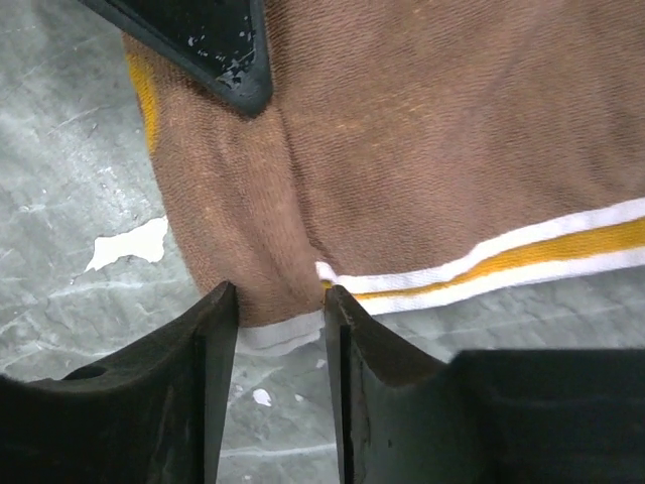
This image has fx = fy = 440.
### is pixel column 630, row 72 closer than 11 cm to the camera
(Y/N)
N

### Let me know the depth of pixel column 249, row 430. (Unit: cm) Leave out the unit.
18.4

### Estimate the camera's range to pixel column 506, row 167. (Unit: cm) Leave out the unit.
15.1

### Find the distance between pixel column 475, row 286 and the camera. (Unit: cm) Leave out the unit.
15.9

